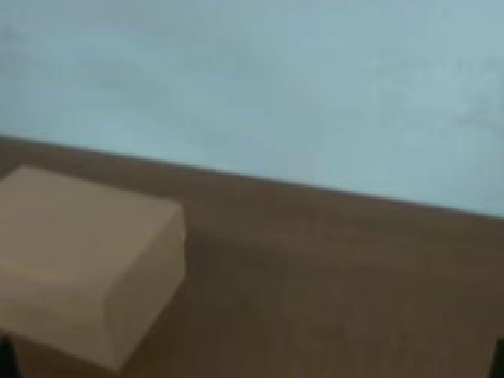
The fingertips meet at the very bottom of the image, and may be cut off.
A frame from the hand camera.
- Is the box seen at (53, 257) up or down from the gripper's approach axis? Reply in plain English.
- Move down.
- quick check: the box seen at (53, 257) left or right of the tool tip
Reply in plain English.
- The box? left.
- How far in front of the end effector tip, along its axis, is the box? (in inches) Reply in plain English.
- 11.0 inches along the approach axis.
